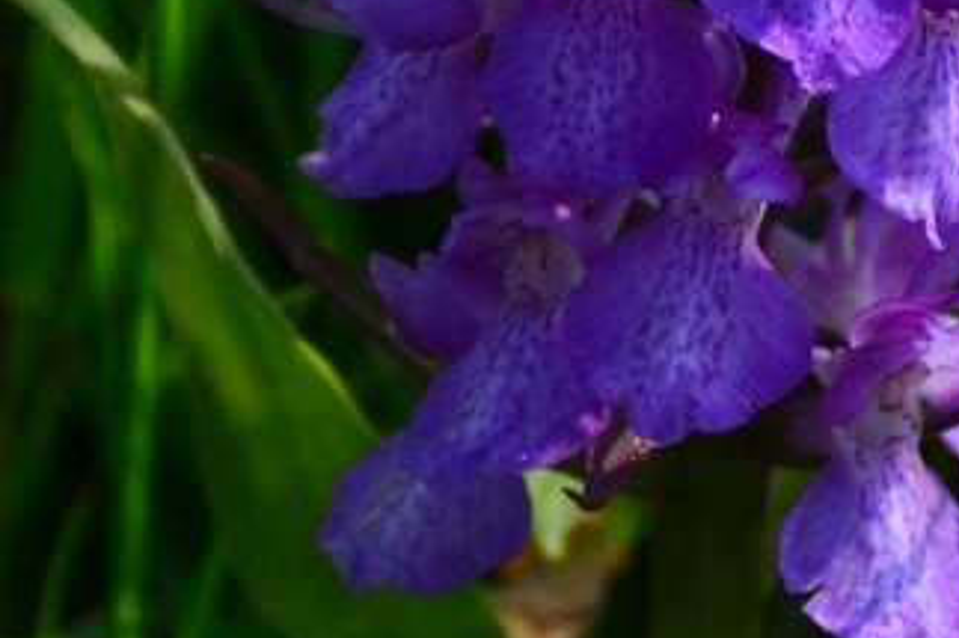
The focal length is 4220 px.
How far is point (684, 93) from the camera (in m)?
0.199
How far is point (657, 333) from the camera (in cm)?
20.0
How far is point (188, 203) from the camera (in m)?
0.216
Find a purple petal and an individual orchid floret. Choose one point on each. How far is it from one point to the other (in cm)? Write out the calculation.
Purple petal: at (690, 324), depth ≈ 20.1 cm
Individual orchid floret: at (892, 497), depth ≈ 21.1 cm
Difference across the image ≈ 1.3 cm
Depth difference = 21.1 - 20.1 = 1.0 cm
Distance = √(difference across the image² + depth difference²) = √(1.3² + 1.0²) = 1.6 cm
